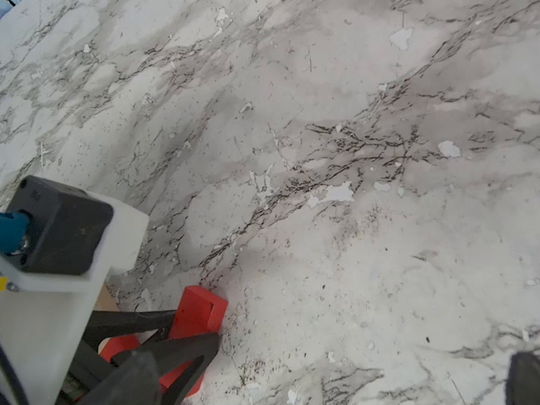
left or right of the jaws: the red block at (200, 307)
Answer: left
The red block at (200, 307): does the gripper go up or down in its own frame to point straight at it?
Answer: down
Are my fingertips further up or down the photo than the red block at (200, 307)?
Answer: down
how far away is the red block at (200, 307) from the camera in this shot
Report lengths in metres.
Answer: 0.238
